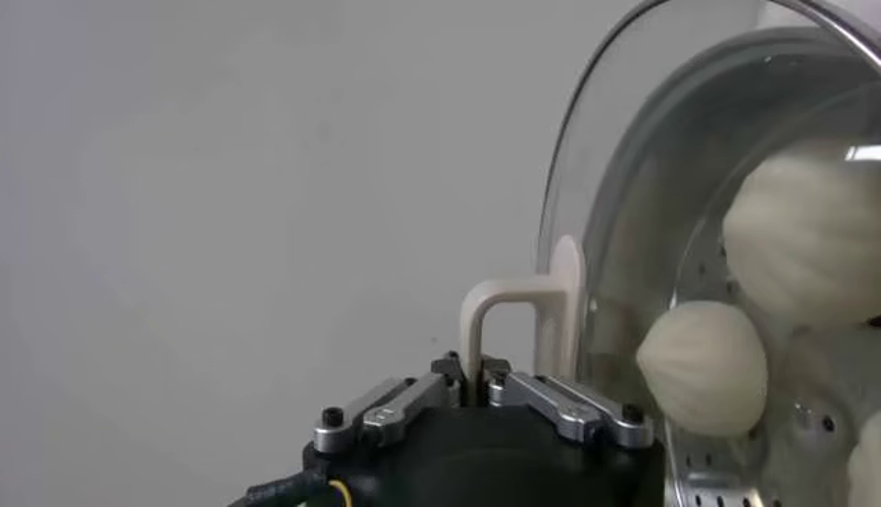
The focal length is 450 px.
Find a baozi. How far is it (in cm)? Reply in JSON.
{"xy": [702, 363], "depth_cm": 23.7}
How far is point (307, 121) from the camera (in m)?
0.503
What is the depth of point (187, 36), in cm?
49.8
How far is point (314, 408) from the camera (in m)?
0.544
